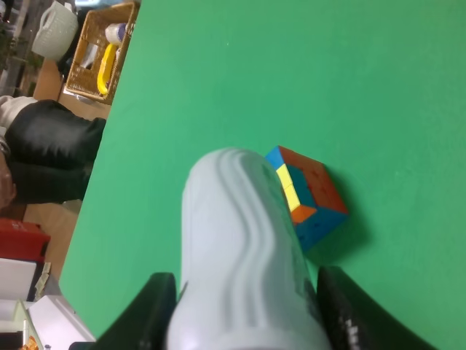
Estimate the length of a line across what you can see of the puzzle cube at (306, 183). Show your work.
Physical size ≈ 6.8 cm
Edge pixels: (293, 150), (326, 234)
Size in pixels = √((326 − 293)² + (234 − 150)²) = 90 px
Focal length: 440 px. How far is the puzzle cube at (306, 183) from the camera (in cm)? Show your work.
Depth = focal length × physical size ÷ size in pixels = 440 × 6.8 ÷ 90 = 33.2 cm
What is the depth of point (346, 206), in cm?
33.2
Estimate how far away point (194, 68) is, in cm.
56.2
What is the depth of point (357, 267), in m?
0.31
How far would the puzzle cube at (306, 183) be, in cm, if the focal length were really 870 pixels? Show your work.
Depth = focal length × physical size ÷ size in pixels = 870 × 6.8 ÷ 90 = 65.7 cm
